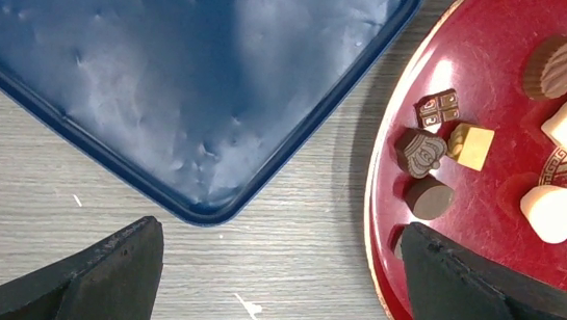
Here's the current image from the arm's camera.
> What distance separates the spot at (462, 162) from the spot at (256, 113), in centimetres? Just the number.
12
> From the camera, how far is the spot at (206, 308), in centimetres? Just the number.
28
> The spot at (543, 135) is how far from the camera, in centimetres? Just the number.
27
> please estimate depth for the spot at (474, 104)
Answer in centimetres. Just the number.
26
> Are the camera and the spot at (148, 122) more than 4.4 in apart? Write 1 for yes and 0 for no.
1
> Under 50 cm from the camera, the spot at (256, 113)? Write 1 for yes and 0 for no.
1
